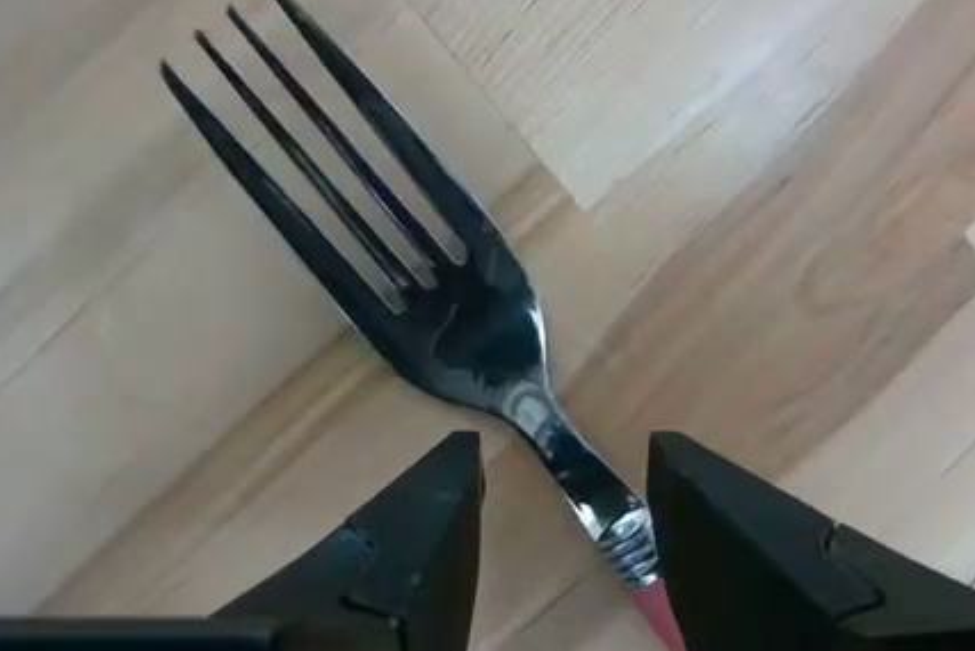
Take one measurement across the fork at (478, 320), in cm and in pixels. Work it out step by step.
True size ≈ 2.5 cm
Edge pixels: (407, 378), (528, 280)
Size in the image = √((528 − 407)² + (378 − 280)²) = 156 px
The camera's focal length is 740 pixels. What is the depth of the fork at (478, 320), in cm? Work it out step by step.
Depth = focal length × true size ÷ size in the image = 740 × 2.5 ÷ 156 = 11.9 cm
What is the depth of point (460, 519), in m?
0.080
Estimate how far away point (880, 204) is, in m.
0.124
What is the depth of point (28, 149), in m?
0.110
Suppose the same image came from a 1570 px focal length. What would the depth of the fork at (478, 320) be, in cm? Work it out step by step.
Depth = focal length × true size ÷ size in the image = 1570 × 2.5 ÷ 156 = 25.2 cm
